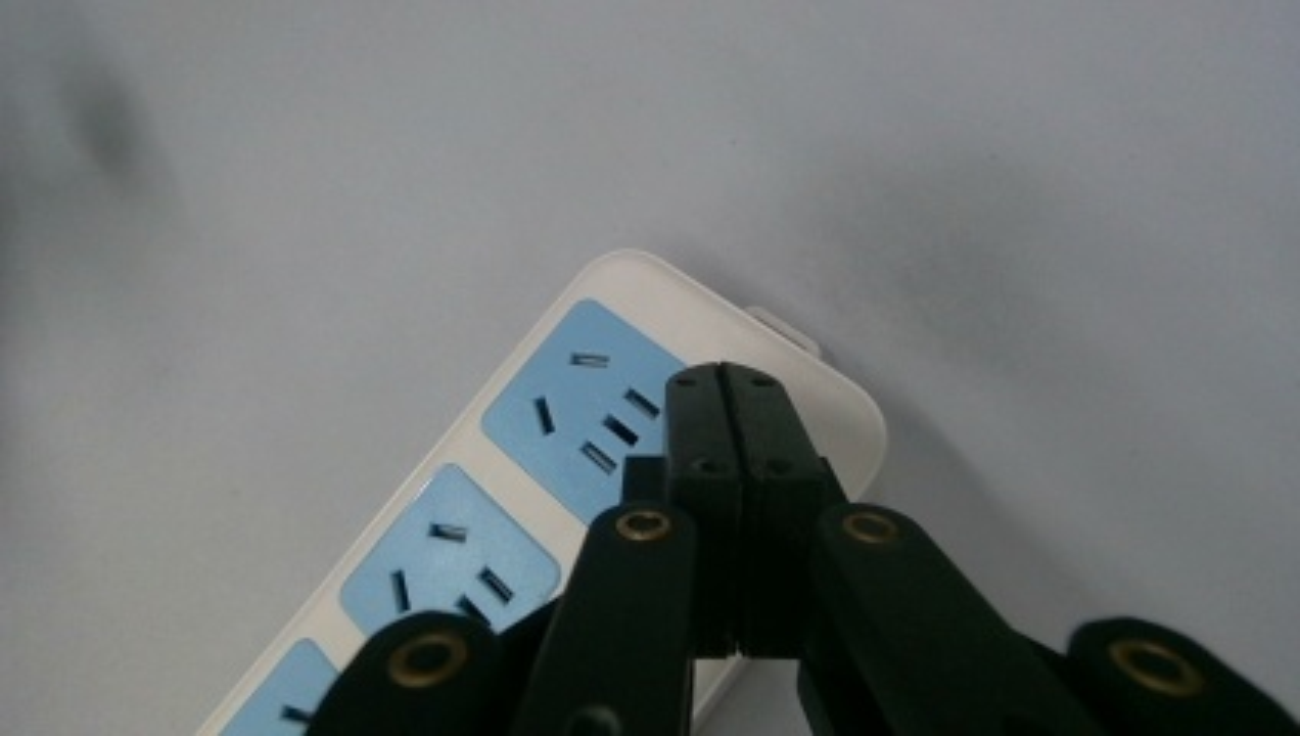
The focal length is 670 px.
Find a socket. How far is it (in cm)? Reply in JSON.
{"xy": [574, 415], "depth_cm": 12.8}
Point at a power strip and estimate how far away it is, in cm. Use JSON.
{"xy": [467, 547], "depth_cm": 12.4}
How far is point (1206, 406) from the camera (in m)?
0.13
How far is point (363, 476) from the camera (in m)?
0.17
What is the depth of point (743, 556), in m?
0.07
